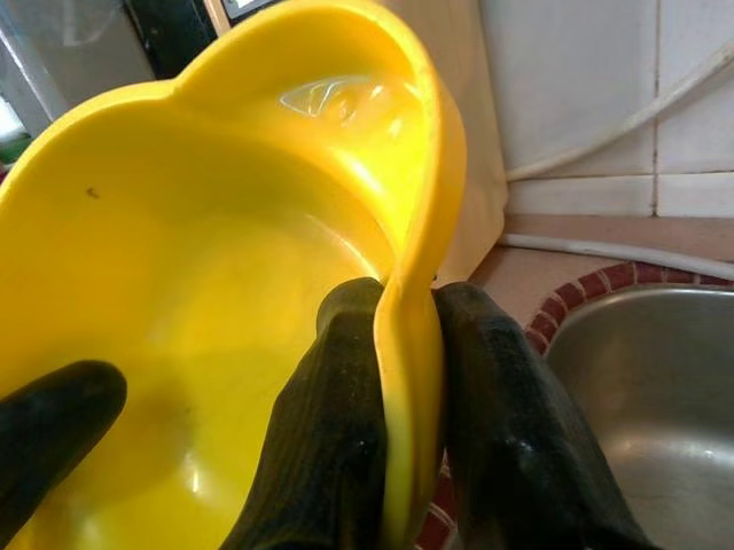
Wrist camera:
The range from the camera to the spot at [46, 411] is 11.0 cm.
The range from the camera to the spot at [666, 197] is 35.9 cm.
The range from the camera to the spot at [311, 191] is 11.3 cm.
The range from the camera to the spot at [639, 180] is 36.4 cm.
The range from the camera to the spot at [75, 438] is 11.4 cm.
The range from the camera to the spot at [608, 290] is 31.8 cm.
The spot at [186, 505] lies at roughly 12.8 cm from the camera.
